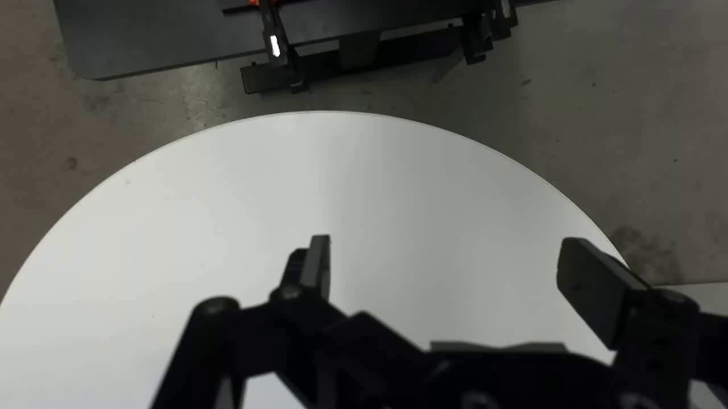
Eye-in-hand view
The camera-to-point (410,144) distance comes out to 0.331 m.
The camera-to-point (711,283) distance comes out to 1.168 m.
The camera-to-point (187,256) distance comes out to 0.328 m.
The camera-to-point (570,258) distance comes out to 0.152 m.
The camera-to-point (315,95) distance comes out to 1.146 m.
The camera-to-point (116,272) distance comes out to 0.327 m.
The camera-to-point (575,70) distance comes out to 1.124 m.
